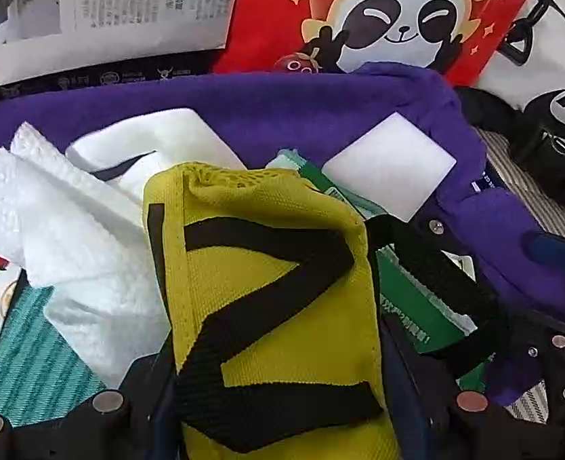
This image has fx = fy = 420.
<question>the spot at [84, 212] or the yellow pouch at [274, 342] nearer to camera</question>
<answer>yellow pouch at [274, 342]</answer>
<question>How far back from the lens is the spot at [153, 204]? Give it in inches.</question>
<answer>4.6</answer>
<question>Which is at less depth: the spot at [345, 441] or the spot at [149, 294]?</question>
<answer>spot at [345, 441]</answer>
<question>Depth of the spot at [358, 262] from the viewer? Give it in inches.</question>
<answer>4.7</answer>
<question>Distance from camera to the spot at [348, 410]: does it exceed 9 in?</question>
<answer>Nope.</answer>
